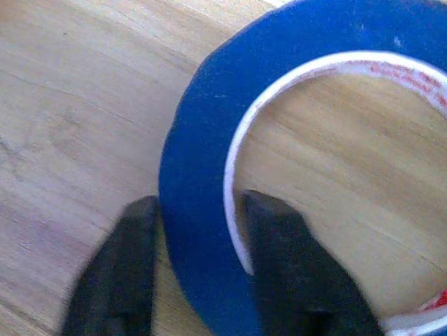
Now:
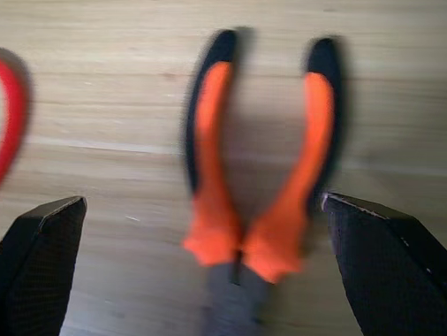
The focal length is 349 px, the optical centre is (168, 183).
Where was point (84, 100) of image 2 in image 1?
out of view
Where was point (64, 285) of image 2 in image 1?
on the gripper
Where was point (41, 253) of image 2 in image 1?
on the gripper
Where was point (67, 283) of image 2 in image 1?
on the gripper
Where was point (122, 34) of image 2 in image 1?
out of view
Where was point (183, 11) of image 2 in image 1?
out of view
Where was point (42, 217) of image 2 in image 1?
on the gripper
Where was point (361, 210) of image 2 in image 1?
on the gripper
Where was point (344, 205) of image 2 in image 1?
on the gripper
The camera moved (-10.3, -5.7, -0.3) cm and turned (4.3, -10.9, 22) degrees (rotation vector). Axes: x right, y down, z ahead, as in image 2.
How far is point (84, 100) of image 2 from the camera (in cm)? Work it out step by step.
Match in image 1: out of view, so can't triangulate
Depth by eye ≈ 16.5 cm
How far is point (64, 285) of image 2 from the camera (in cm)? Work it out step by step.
Match in image 1: it moves with the camera, so can't triangulate
Depth by eye ≈ 8.5 cm
